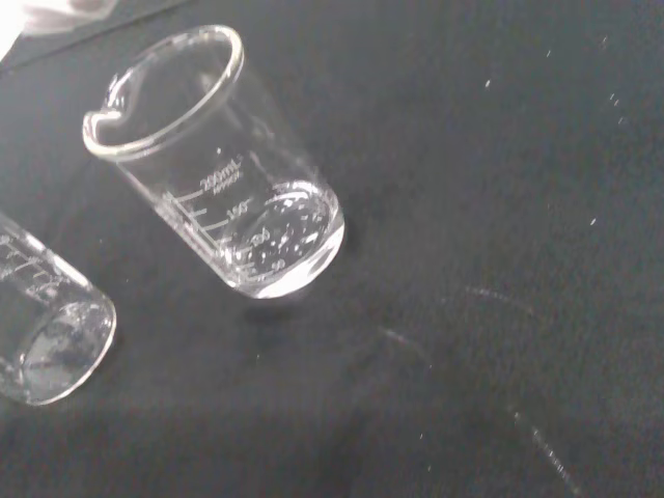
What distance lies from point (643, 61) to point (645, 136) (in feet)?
0.149

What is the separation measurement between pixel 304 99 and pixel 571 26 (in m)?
0.145

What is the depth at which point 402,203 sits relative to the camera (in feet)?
0.921

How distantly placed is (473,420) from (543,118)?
0.141m

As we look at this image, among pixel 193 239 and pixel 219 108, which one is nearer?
pixel 219 108

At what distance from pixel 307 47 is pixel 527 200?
8.14 inches

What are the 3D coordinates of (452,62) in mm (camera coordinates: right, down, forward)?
(61, -97, 328)

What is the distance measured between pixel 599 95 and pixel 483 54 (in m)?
0.071

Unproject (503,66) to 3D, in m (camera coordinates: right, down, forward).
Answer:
(0.082, -0.089, 0.309)

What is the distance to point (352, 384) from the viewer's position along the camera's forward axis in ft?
0.767

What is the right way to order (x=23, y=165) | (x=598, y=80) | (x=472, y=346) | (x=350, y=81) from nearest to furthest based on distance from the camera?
(x=472, y=346), (x=598, y=80), (x=350, y=81), (x=23, y=165)

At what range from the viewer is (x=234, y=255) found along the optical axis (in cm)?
25.6

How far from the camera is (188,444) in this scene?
0.249 metres

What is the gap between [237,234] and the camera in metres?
0.248

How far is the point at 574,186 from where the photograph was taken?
0.248 metres

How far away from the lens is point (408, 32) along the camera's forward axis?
363 millimetres

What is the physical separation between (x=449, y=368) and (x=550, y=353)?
0.034m

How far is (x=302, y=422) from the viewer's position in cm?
23.3

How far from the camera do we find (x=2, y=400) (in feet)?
1.027

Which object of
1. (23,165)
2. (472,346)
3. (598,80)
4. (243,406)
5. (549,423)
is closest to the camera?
(549,423)

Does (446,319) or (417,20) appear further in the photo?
(417,20)

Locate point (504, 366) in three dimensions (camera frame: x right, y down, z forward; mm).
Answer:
(57, 39, 213)

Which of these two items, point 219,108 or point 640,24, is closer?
point 219,108
